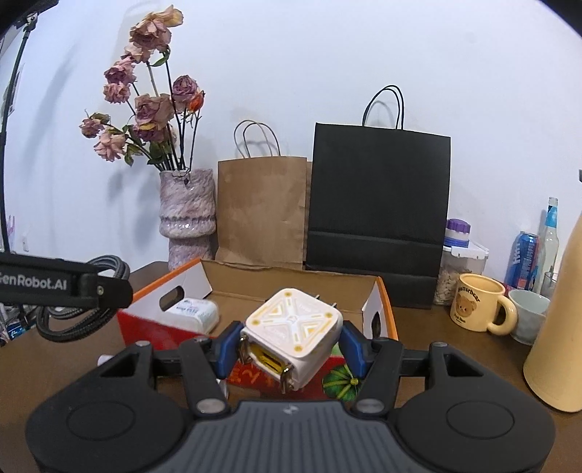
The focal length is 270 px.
1. Range to the counter @ (x=424, y=330)? Answer in a sentence.
In camera coordinates, the counter @ (x=424, y=330) has a depth of 40.2 centimeters.
2. Depth comparison between the box @ (x=382, y=291) and the charger @ (x=295, y=333): which is farther? Answer in a sentence.
Of the box @ (x=382, y=291) and the charger @ (x=295, y=333), the one farther from the camera is the box.
3. Please compute the straight-line distance between the counter @ (x=424, y=330) and the vase @ (x=187, y=222). Answer in a sentence.
The 3D distance between the counter @ (x=424, y=330) and the vase @ (x=187, y=222) comes to 50.5 centimeters.
4. distance camera the mug @ (x=477, y=307)
Answer in a sentence.
The camera sees the mug @ (x=477, y=307) at a depth of 37.7 centimeters.
5. Is the spot at (x=292, y=290) nearer to the camera than the vase @ (x=187, y=222), or the other way round? Answer in a sentence.
The nearer to the camera, of the vase @ (x=187, y=222) and the spot at (x=292, y=290), is the spot at (x=292, y=290).
6. The spot at (x=263, y=151) and the spot at (x=349, y=318): which of them is farther from the lens? Answer in a sentence.
Between the spot at (x=263, y=151) and the spot at (x=349, y=318), the more distant from the lens is the spot at (x=263, y=151).
7. Work out whether the spot at (x=131, y=169) or the spot at (x=365, y=304) is the more distant one. Answer in a sentence.
Of the spot at (x=131, y=169) and the spot at (x=365, y=304), the more distant from the viewpoint is the spot at (x=131, y=169).
